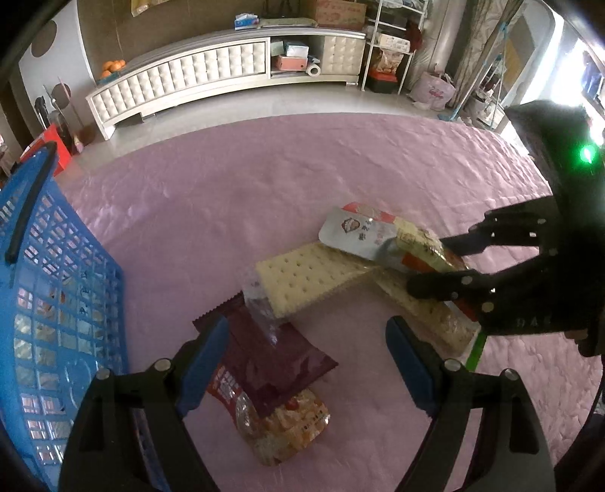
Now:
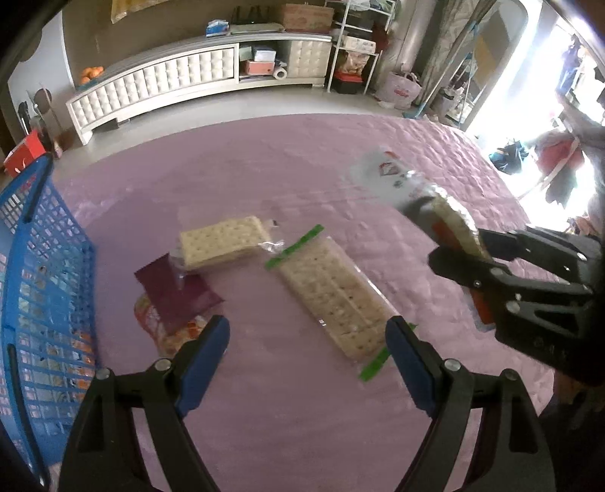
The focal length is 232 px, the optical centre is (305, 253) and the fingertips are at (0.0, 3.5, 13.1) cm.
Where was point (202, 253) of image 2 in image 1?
[298, 292]
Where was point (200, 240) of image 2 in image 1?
[289, 274]
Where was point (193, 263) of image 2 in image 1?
[287, 308]
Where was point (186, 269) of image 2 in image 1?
[276, 316]
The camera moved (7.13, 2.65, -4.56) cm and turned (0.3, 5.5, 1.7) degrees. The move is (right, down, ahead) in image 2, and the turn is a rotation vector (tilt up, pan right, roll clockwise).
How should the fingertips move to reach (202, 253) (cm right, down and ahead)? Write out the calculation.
In image 1: (298, 292)
Lens distortion: too large to triangulate
Depth ≈ 18.2 cm
Right of the camera ≈ -8.7 cm
Down from the camera ≈ 0.0 cm
Offset = (right, down, depth) - fingertips = (-8.7, 0.0, 18.2) - (0.0, 3.5, 13.1) = (-8.7, -3.5, 5.1) cm
Between the fingers? no
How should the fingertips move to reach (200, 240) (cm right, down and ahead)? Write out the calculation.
In image 1: (289, 274)
Lens distortion: too large to triangulate
Depth ≈ 19.0 cm
Right of the camera ≈ -9.3 cm
Down from the camera ≈ -1.1 cm
Offset = (right, down, depth) - fingertips = (-9.3, -1.1, 19.0) - (0.0, 3.5, 13.1) = (-9.3, -4.6, 5.9) cm
Between the fingers? no
